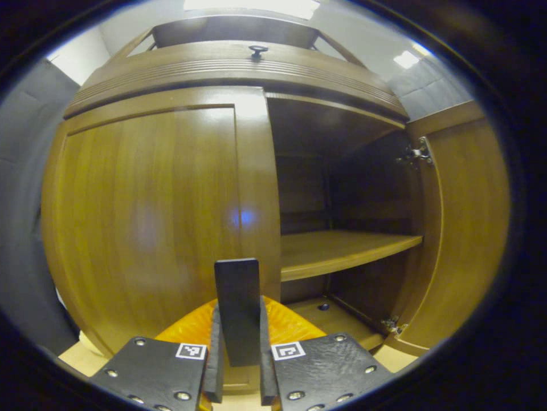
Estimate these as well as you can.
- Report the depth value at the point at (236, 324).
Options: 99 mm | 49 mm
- 99 mm
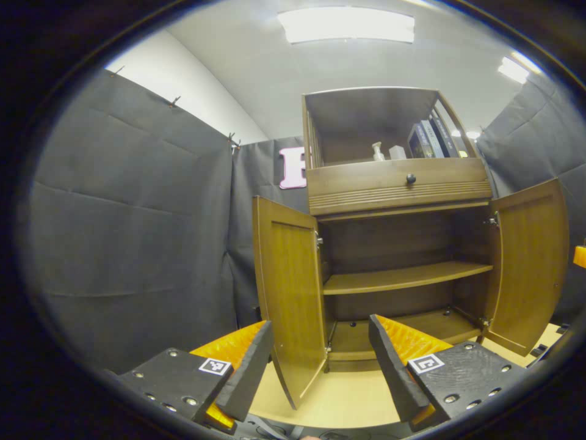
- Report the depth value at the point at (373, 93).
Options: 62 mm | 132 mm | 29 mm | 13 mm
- 132 mm
